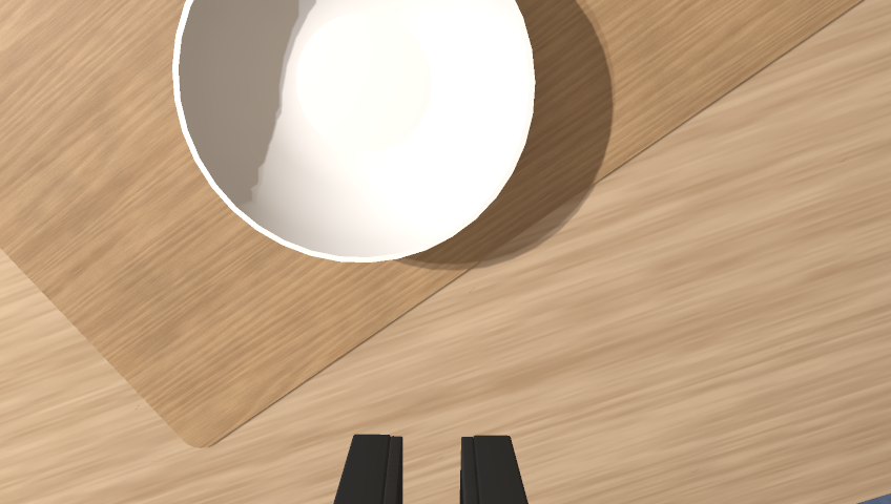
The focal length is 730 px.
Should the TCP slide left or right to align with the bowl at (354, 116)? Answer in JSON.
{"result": "left"}
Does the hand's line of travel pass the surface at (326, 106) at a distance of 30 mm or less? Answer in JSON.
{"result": false}
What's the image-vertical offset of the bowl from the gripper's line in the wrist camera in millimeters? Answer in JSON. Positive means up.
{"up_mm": 14}
